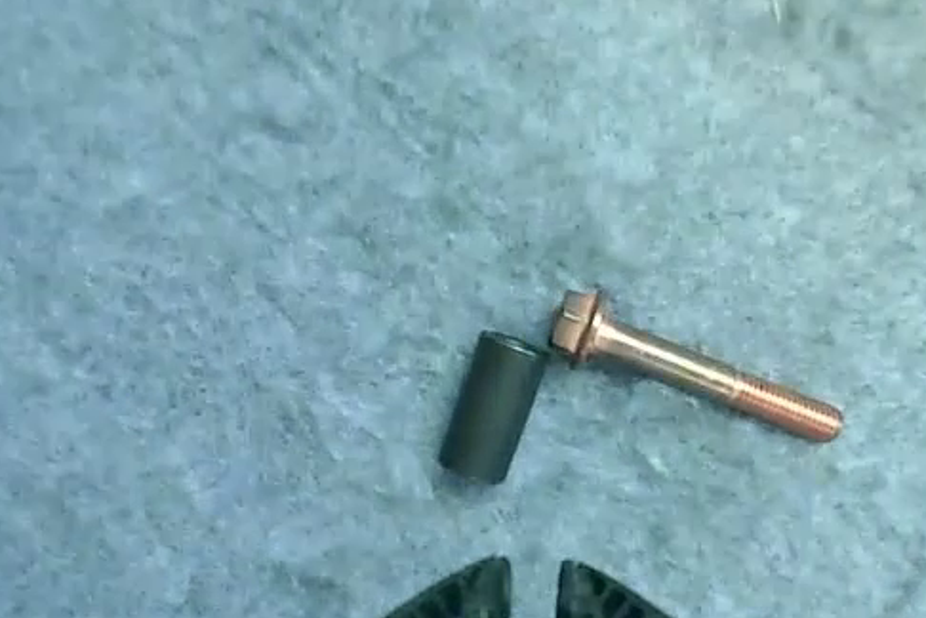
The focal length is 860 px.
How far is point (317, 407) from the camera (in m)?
0.22
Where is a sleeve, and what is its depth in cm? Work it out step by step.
Location: (492, 405)
Endpoints: (464, 480), (517, 339)
Size in the image = √((517 - 464)² + (480 - 339)²) = 151 px
True size ≈ 3.7 cm
Depth = focal length · true size / size in the image = 860 · 3.7 / 151 = 21.1 cm
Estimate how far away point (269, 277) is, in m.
0.22
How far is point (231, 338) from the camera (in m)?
0.22
